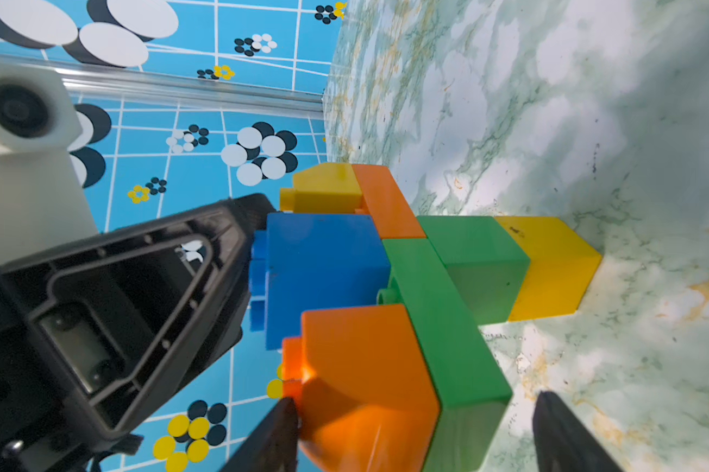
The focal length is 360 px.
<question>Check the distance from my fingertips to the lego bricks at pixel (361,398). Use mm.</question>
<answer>approximately 24 millimeters</answer>
